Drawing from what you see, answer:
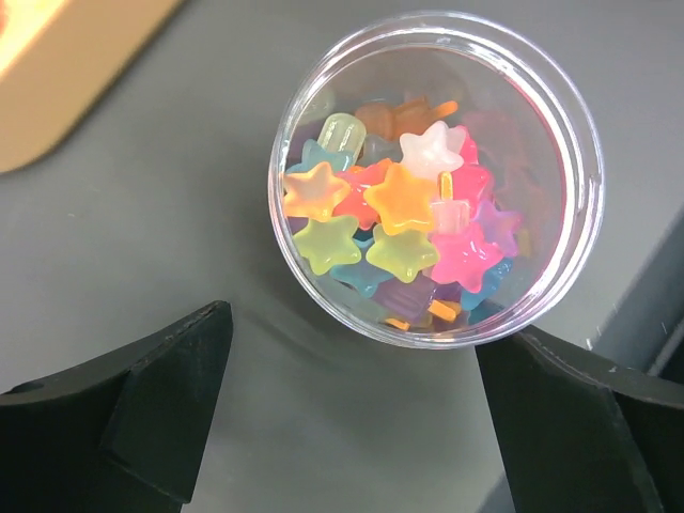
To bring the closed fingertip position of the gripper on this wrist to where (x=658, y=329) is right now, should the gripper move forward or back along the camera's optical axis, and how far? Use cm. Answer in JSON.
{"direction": "forward", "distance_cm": 2.4}

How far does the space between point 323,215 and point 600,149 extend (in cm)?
12.5

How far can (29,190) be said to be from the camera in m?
0.15

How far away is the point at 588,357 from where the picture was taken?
9.2 centimetres

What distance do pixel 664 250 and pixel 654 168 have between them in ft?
0.11

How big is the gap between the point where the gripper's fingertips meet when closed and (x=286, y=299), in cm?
2.4

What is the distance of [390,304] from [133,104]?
0.12m

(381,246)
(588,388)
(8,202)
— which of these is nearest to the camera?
(588,388)

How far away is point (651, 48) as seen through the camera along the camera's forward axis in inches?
6.82

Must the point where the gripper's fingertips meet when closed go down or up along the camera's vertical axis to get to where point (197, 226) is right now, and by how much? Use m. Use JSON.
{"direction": "up", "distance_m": 0.031}

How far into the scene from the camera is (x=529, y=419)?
101 millimetres

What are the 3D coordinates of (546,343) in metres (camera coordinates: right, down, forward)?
(0.048, 0.021, 0.101)

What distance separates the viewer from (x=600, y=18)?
0.565 feet

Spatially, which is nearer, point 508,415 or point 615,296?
point 508,415

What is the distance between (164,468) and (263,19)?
15.6 centimetres

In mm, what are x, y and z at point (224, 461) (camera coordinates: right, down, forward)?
(-44, 73, 149)

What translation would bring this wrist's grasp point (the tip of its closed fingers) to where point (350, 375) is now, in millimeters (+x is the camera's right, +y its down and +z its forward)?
(0, 25, 6)

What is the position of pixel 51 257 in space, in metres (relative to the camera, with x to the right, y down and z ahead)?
(-0.107, 0.000, 0.149)

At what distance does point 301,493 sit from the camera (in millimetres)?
151

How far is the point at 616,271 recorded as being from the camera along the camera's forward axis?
0.17 meters

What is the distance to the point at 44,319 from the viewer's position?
148mm

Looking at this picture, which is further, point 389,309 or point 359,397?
point 359,397

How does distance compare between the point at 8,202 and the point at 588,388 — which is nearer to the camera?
the point at 588,388

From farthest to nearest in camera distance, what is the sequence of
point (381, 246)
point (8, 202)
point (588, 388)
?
point (8, 202) → point (381, 246) → point (588, 388)

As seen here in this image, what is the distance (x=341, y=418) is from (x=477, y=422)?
0.05 meters

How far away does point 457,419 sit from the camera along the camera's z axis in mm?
157
